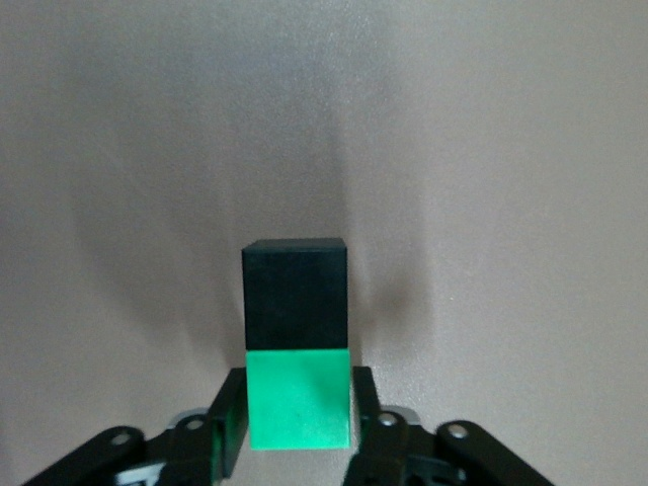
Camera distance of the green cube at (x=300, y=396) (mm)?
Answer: 131
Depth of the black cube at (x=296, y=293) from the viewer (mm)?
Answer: 127
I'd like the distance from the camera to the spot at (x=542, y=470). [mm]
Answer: 171
